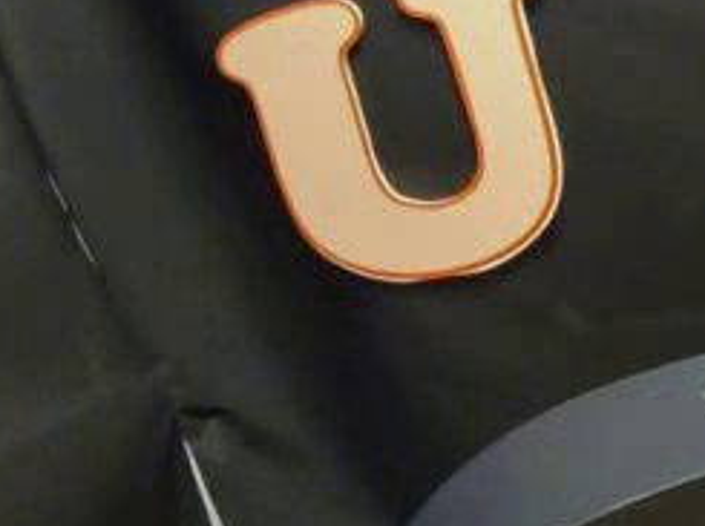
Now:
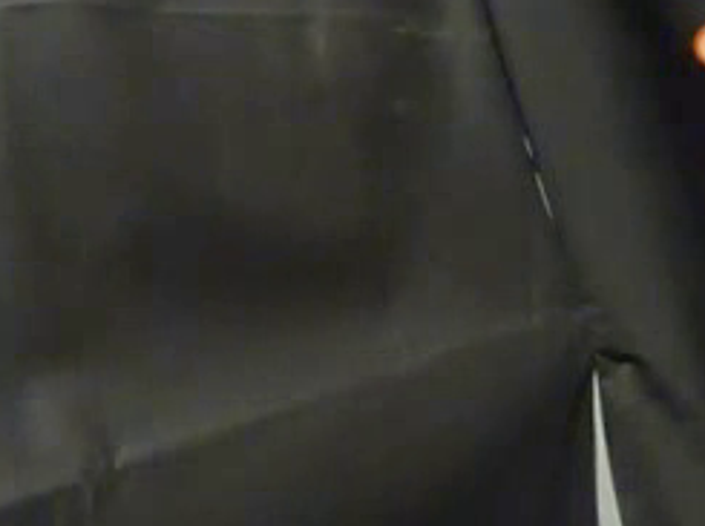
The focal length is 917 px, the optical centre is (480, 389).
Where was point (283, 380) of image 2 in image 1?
out of view
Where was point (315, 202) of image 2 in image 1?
out of view
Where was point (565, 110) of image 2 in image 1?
[91, 153]
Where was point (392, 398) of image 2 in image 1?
out of view
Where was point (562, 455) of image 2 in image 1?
out of view
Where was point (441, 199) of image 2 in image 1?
out of view
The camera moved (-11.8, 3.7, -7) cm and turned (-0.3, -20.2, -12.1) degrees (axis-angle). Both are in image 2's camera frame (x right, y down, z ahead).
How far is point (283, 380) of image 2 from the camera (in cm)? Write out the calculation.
In image 1: out of view, so can't triangulate
Depth by eye ≈ 73.4 cm
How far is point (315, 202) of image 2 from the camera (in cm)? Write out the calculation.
In image 1: out of view, so can't triangulate
Depth by eye ≈ 79.0 cm
